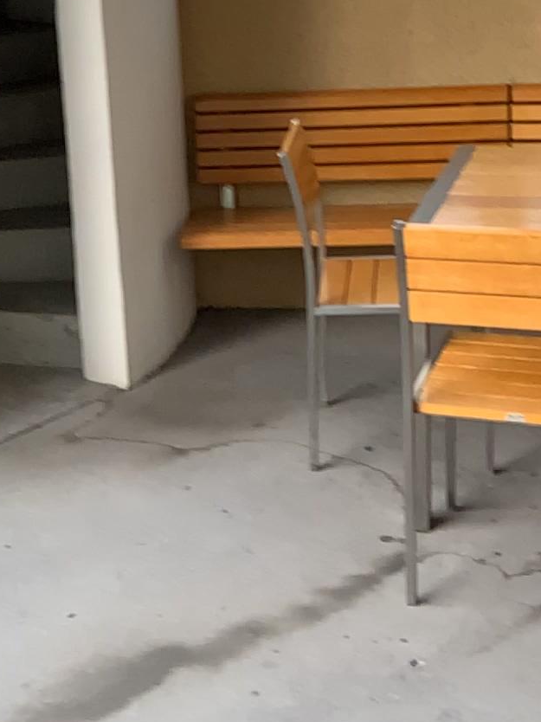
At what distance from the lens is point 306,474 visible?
143 inches

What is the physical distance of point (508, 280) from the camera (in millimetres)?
2700

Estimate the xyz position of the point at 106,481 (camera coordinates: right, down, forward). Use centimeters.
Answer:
(-43, 31, 362)

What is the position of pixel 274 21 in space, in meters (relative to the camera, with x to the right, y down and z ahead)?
(0.02, -1.14, 4.53)

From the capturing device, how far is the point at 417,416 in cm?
308

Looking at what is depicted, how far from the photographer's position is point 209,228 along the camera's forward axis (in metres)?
4.66

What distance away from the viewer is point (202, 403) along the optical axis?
13.5 feet

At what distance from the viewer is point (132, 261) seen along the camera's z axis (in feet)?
14.0

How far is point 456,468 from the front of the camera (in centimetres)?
354

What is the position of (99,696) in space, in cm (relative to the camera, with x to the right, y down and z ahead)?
(-33, 64, 271)

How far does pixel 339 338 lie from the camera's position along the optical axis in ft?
15.0

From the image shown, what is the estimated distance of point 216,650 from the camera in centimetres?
285
